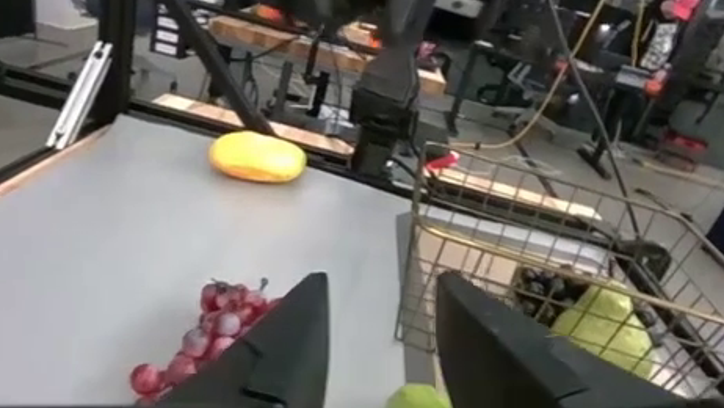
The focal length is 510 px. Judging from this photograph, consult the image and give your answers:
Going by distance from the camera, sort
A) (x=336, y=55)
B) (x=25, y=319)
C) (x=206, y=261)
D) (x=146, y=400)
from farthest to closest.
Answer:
(x=336, y=55) → (x=206, y=261) → (x=25, y=319) → (x=146, y=400)

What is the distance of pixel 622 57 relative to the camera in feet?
12.453

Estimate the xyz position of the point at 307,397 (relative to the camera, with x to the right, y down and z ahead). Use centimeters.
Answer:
(-0.7, 2.7, 7.0)

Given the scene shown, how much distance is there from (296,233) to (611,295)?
304 millimetres

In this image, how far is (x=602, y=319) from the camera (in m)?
0.408

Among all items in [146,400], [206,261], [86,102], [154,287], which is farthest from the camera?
[86,102]

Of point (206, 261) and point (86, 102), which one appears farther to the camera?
point (86, 102)

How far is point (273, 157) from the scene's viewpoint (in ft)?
2.018

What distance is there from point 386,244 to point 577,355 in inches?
19.95

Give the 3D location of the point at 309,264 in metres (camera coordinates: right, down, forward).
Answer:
(-0.052, 0.059, 0.500)

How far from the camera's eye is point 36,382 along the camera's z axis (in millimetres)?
302

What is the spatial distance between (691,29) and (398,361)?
4886mm

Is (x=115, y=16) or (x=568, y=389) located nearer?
(x=568, y=389)

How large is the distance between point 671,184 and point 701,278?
5.218ft

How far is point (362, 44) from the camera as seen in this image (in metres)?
1.660

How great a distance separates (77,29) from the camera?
341.6cm

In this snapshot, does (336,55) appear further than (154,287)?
Yes

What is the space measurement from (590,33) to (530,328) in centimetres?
416.3

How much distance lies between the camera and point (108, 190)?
1.716 ft

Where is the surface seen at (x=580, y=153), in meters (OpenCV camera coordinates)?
(1.789, -0.417, 4.251)

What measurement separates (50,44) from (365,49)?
275.3cm

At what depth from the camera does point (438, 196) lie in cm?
71.8

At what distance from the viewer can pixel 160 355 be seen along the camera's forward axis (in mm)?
349
